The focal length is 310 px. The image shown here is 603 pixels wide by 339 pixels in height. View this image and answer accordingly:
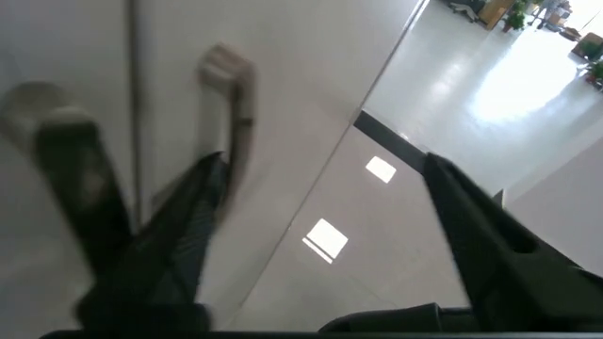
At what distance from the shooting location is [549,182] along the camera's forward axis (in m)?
1.094

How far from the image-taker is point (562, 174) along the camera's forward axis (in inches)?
41.97

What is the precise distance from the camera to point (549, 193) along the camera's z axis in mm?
1104

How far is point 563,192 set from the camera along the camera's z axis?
1.077 meters

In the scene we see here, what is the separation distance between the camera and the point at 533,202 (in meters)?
1.147
